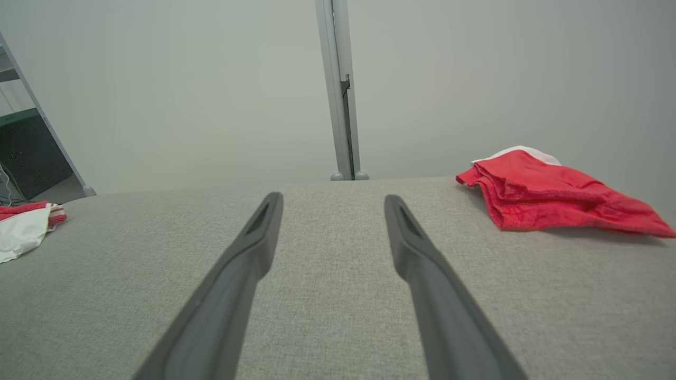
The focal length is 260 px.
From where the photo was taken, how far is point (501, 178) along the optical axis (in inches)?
11.12

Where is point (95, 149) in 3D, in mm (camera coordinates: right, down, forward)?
(-804, -126, 841)

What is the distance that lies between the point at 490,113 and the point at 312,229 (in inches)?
20.84

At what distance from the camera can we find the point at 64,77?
0.728 metres

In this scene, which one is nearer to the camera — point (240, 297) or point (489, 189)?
point (240, 297)

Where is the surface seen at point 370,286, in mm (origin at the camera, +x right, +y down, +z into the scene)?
(31, 88, 224)

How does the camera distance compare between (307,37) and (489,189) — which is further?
(307,37)

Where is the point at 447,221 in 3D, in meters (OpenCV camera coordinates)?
(0.128, 0.040, 0.293)

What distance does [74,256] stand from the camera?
0.321 m

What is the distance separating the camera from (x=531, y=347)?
0.551 feet

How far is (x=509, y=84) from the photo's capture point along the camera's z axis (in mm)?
555

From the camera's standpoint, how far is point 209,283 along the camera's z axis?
0.215ft

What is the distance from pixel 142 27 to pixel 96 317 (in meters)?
0.705

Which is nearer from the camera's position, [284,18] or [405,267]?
[405,267]

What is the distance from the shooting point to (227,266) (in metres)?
0.070

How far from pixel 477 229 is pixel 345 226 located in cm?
14.5

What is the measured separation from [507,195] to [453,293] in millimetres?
260

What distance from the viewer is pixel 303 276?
24.2 centimetres

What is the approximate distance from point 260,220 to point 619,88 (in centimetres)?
79.9

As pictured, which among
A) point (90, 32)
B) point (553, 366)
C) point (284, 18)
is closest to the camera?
point (553, 366)

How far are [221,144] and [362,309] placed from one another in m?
0.685

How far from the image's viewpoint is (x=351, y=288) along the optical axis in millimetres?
225

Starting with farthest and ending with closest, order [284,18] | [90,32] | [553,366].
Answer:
[90,32] → [284,18] → [553,366]
